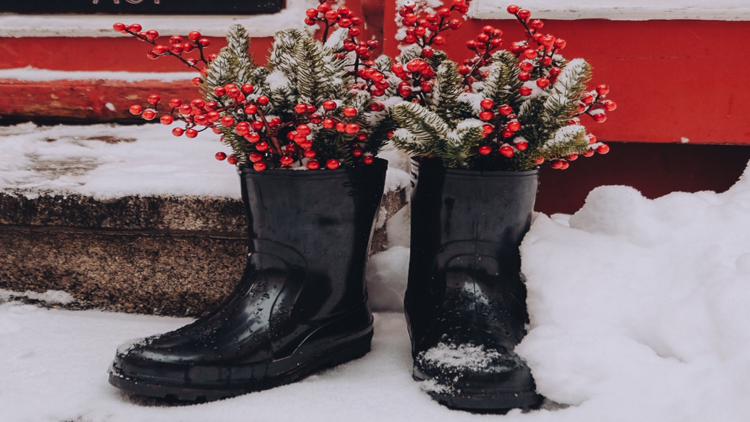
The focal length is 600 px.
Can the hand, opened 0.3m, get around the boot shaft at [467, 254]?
yes
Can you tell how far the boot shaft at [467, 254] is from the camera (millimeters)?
Around 658mm.
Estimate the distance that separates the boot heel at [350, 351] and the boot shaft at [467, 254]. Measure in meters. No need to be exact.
Somewhere around 0.17m.
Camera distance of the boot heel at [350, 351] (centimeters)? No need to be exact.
About 67cm from the camera.
